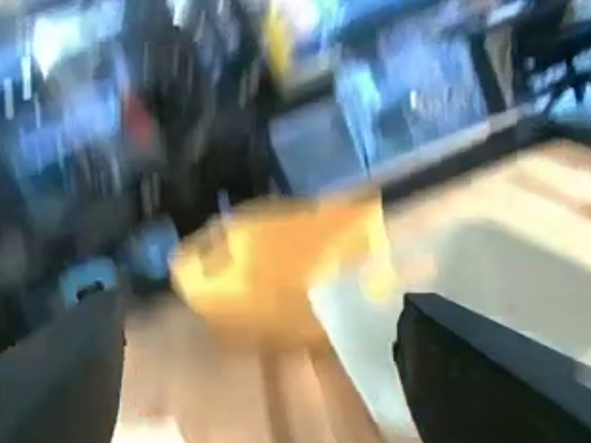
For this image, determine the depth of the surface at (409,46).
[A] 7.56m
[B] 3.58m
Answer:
[B]
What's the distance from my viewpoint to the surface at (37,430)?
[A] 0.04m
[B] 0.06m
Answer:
[B]
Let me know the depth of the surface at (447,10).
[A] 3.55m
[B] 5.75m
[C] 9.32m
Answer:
[A]
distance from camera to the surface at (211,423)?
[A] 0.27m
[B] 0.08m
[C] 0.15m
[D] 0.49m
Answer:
[D]
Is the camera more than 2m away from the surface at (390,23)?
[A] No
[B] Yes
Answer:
[B]
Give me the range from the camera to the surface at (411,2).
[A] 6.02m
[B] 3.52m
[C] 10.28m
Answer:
[B]
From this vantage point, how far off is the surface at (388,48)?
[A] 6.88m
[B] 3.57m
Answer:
[B]
